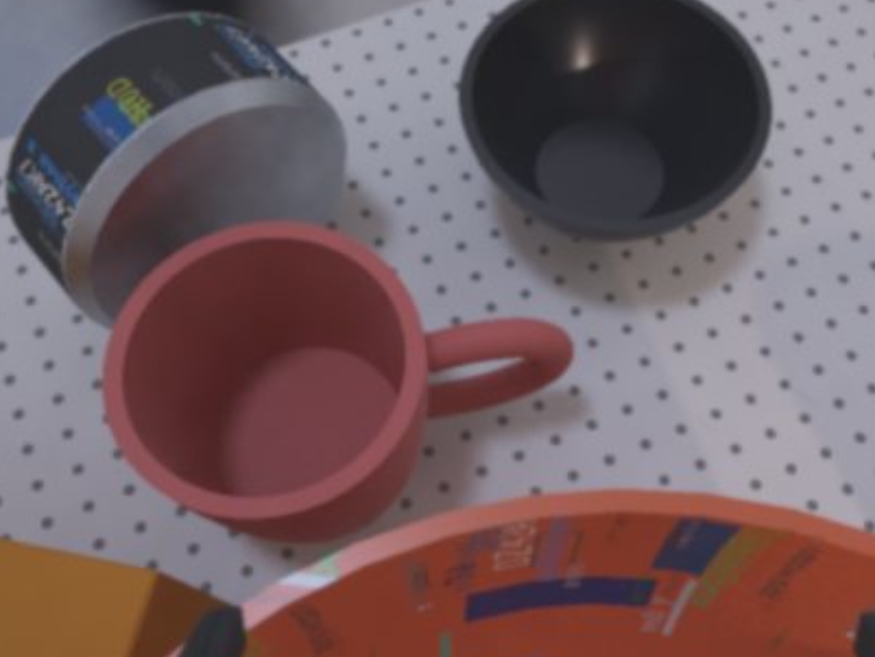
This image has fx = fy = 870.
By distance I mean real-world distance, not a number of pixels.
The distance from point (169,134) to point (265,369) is 8.1 centimeters.
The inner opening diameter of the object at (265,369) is 6.4 centimeters.
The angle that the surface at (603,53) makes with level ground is 59 deg.
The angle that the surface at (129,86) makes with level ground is 1 deg.
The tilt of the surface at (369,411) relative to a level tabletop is 0 deg.
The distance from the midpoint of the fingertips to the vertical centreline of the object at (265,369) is 8.9 centimeters.
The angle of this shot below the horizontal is 65 deg.
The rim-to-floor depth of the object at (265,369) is 5.4 centimeters.
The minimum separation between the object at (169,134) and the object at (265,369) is 0.9 centimeters.
